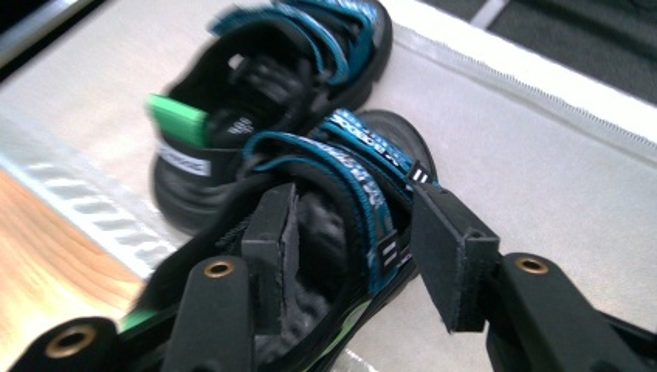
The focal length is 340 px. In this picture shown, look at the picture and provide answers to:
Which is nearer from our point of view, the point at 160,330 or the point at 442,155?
the point at 160,330

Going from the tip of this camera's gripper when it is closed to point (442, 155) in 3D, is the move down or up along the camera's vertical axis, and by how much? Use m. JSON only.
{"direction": "up", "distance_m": 0.026}

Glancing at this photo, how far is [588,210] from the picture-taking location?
0.199 m

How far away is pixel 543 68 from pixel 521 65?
0.048 feet

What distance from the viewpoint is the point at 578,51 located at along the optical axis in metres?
0.900

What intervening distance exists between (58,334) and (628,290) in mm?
244

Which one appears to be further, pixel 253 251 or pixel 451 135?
pixel 451 135

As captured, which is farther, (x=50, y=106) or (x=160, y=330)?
(x=50, y=106)

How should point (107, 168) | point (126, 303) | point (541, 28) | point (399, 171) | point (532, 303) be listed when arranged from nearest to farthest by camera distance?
point (532, 303), point (399, 171), point (107, 168), point (126, 303), point (541, 28)

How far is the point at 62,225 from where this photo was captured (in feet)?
1.254

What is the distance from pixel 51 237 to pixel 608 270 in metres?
0.504

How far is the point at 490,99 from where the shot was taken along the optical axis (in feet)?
0.750

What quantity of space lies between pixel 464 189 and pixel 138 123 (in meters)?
0.212

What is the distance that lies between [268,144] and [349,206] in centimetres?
4.7

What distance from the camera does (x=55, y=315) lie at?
34.5 centimetres

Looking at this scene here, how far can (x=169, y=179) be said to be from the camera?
0.571ft

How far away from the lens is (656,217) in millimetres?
198

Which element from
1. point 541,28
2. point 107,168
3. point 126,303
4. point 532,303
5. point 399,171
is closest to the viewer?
point 532,303

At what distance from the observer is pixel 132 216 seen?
190 millimetres

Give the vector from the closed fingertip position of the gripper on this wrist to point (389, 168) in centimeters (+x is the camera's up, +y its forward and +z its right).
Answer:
(1.4, 3.8, 1.9)

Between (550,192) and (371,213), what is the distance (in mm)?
144

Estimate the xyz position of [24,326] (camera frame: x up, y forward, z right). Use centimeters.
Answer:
(-14.3, 34.1, -30.9)

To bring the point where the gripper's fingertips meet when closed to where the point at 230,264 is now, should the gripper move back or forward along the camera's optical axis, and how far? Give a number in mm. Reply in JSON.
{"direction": "back", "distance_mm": 44}

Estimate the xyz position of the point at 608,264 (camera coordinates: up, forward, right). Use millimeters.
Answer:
(-44, 186, 156)

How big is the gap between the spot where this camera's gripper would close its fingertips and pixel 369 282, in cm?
3.4

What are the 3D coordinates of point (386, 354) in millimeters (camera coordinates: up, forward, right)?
(-83, 165, 29)

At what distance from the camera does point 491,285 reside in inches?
2.75
